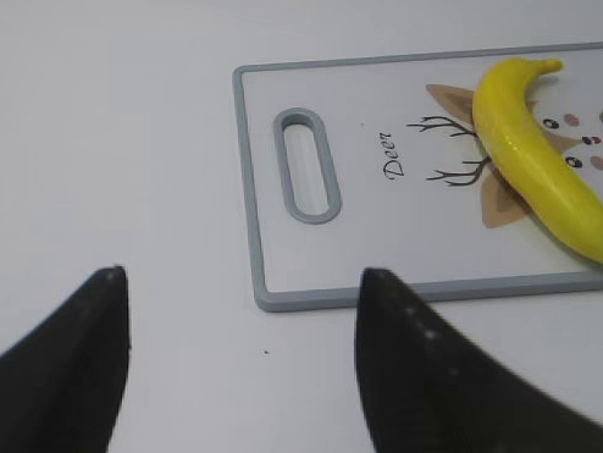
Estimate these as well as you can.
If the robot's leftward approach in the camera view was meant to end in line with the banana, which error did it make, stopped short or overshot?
overshot
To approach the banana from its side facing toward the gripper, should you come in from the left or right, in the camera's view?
left
